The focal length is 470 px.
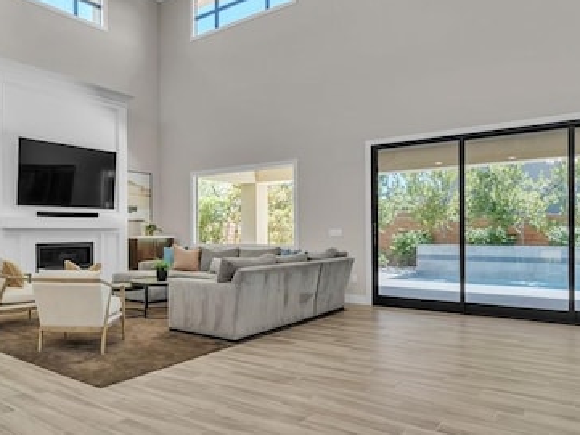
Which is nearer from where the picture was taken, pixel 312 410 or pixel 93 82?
pixel 312 410

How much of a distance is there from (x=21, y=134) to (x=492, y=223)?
7140mm

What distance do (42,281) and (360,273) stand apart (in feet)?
16.3

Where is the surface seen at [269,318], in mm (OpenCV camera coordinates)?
(-261, 1130, 5175)

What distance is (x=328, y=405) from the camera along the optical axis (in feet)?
10.2

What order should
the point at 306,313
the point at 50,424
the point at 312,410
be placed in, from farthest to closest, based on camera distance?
the point at 306,313, the point at 312,410, the point at 50,424

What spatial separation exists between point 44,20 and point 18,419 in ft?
24.9

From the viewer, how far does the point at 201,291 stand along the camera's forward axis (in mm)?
4883

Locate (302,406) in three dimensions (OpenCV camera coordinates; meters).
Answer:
(0.07, 1.24, 3.06)

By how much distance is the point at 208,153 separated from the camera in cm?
926

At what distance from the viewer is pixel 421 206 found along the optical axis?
7308 mm

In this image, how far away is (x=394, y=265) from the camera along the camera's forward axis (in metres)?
7.44

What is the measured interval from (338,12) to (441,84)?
218 centimetres

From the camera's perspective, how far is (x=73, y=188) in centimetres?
764

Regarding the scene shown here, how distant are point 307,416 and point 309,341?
2028 millimetres

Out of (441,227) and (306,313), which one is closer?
(306,313)

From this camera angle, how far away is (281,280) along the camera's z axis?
530cm

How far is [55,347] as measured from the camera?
418cm

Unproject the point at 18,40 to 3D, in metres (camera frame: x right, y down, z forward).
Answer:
(-4.65, -3.02, 7.43)

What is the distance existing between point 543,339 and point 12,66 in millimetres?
8006

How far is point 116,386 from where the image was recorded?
327 cm

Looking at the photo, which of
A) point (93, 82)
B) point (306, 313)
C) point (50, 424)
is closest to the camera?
point (50, 424)

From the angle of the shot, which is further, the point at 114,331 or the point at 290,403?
the point at 114,331
